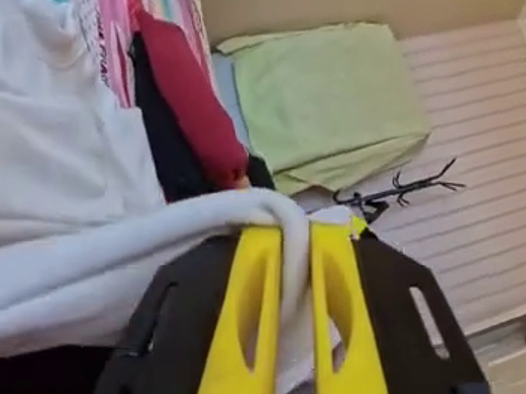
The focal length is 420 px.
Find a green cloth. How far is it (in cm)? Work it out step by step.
Location: (333, 110)
Opposite edges: (304, 30), (355, 182)
Span in the image = √((355 − 304)² + (182 − 30)²) = 160 px
Real span ≈ 101.6 cm
Depth = focal length × real span / span in the image = 420 × 101.6 / 160 = 266.7 cm
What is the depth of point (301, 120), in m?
2.398
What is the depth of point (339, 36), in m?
2.542
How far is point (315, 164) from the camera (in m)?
2.459
